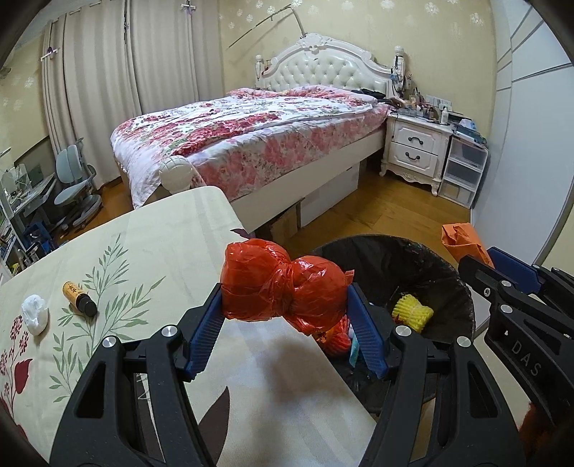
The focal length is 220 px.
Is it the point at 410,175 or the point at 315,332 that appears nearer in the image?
the point at 315,332

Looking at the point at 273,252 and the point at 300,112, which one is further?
the point at 300,112

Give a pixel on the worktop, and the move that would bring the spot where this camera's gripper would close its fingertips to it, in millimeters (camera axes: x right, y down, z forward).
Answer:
(151, 252), offset (-168, -10, 105)

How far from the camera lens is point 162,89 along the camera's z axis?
6.598 feet

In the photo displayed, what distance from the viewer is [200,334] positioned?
7.2 cm

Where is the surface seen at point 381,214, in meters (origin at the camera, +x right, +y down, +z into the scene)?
(0.600, -0.112, 1.325)

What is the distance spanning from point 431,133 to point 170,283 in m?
1.75

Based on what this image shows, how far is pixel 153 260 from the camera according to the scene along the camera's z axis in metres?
0.23

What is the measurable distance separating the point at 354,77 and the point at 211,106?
141.3cm

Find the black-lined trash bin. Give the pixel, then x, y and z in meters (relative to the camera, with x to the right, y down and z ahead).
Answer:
[448, 273], at (0.243, 0.063, 0.266)

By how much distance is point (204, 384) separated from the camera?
125 millimetres

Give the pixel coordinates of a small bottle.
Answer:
(79, 299)

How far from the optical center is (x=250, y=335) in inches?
6.34

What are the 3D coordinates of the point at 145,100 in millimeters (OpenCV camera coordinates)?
(-1728, -1592, 1920)

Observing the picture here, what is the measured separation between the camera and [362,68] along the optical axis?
159.3 centimetres

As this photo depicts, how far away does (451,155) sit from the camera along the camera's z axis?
126.4 centimetres

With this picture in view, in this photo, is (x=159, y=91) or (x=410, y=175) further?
(x=159, y=91)

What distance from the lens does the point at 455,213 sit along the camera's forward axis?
129.8cm

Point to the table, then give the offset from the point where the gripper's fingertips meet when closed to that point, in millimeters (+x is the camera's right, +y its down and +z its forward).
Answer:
(172, 230), offset (-153, -37, 136)

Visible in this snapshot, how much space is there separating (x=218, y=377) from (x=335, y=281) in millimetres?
113

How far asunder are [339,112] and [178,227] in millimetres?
1087

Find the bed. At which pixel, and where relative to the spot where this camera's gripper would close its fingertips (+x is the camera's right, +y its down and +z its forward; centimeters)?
(251,143), offset (-12.0, -32.6, 55.5)

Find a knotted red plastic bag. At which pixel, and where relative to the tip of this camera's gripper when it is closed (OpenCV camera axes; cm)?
[283, 288], offset (-0.2, -0.7, -2.3)
